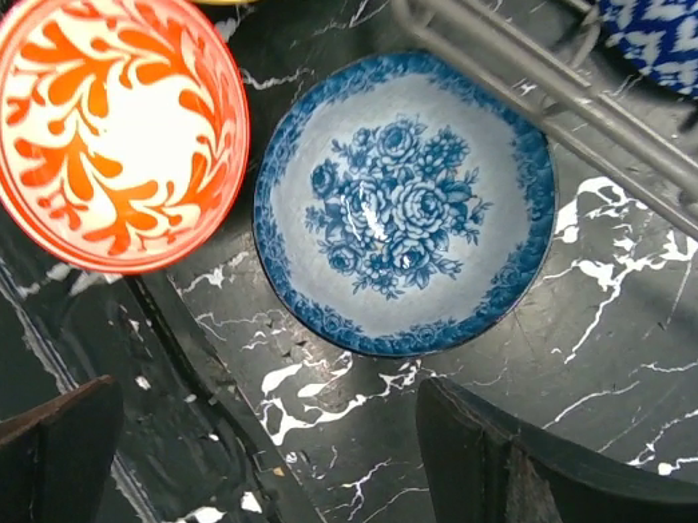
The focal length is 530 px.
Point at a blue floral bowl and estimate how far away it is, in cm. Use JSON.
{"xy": [403, 201], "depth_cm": 24.7}
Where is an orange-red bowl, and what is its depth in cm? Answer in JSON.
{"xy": [111, 126], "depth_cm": 24.9}
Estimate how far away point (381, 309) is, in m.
0.24
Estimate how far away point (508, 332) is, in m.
0.27
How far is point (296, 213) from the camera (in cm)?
23.7
